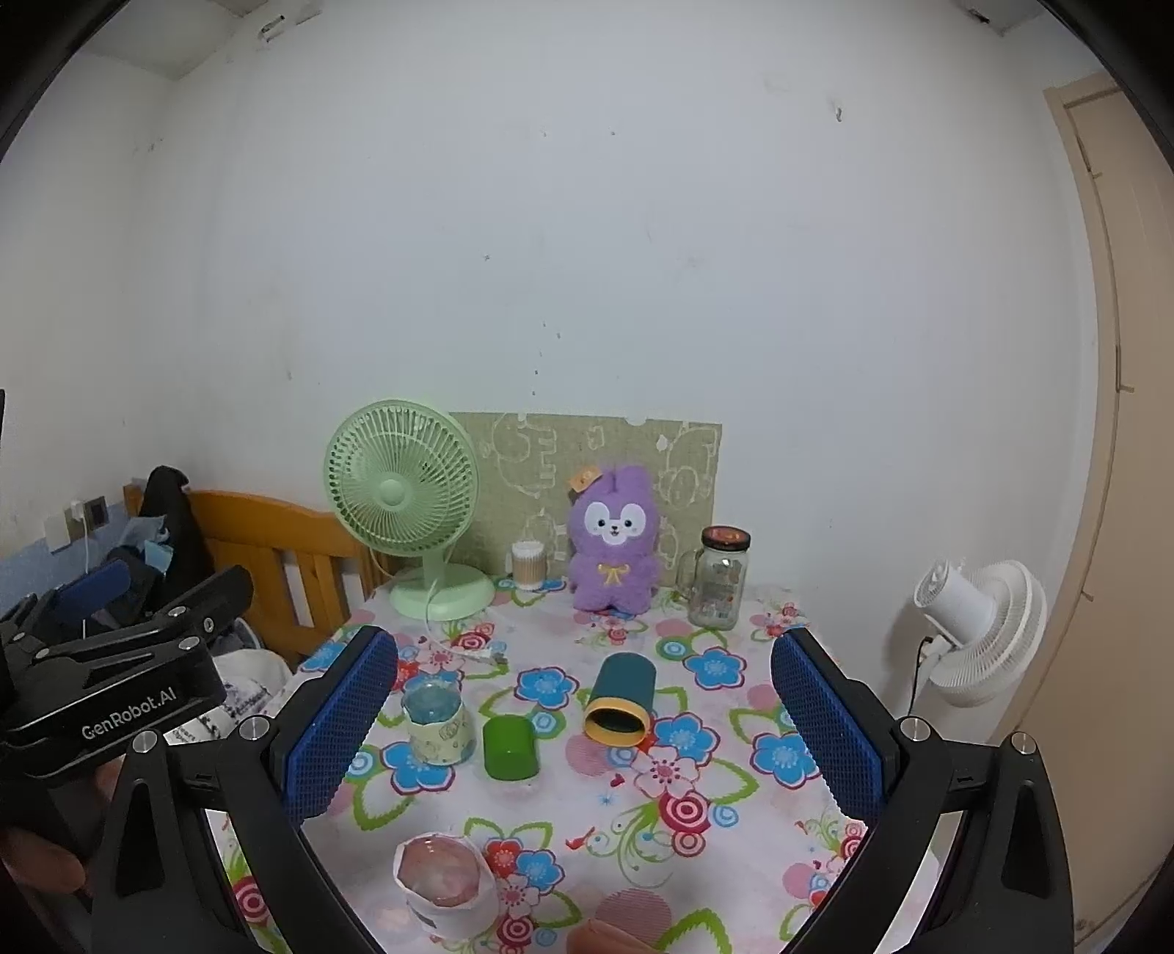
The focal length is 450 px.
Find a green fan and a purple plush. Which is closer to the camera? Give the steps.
Green fan: at (401, 465), depth ≈ 53.0 cm
Purple plush: at (613, 525), depth ≈ 66.7 cm
Depths: 53.0 < 66.7
Closer to the camera: green fan
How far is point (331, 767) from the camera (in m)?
0.066
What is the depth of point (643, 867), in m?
0.273
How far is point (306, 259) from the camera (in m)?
0.645
